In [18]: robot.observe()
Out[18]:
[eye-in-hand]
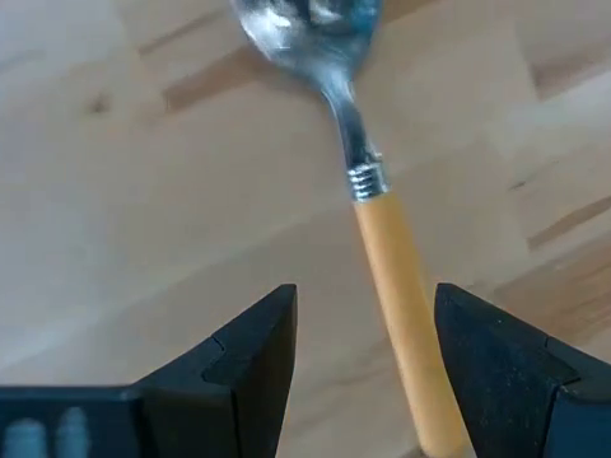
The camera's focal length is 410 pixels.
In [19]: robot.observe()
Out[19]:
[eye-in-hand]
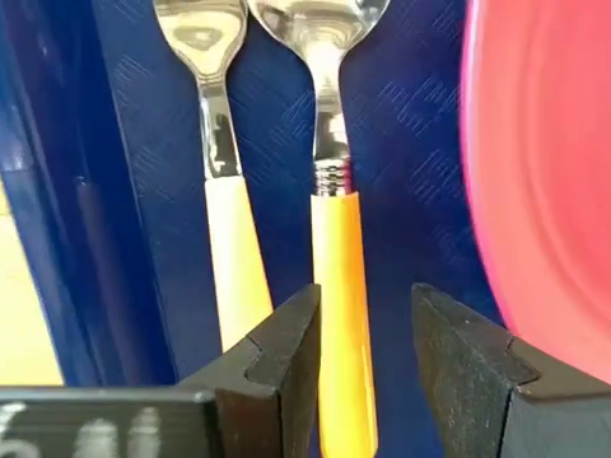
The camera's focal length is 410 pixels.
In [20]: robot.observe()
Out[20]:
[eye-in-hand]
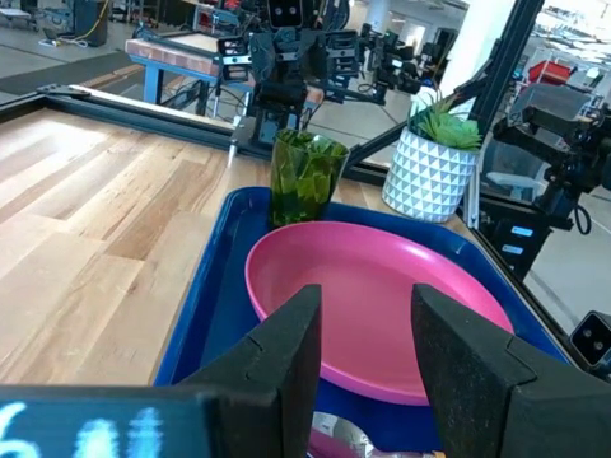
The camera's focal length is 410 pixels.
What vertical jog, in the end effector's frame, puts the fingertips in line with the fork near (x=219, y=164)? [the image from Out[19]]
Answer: 3.5 cm up
